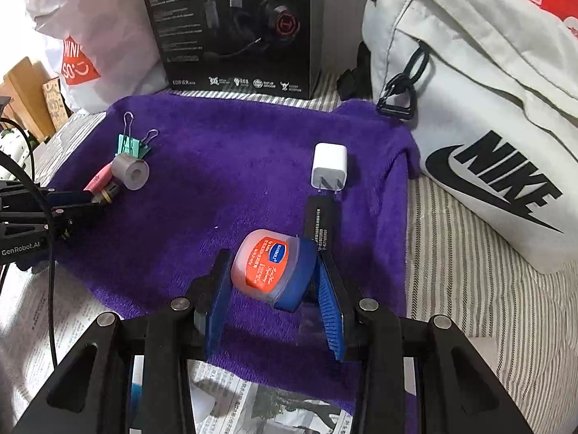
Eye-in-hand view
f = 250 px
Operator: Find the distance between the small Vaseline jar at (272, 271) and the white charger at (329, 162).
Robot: 0.113 metres
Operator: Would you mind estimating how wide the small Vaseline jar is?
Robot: 0.035 metres
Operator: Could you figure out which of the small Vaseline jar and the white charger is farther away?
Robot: The white charger
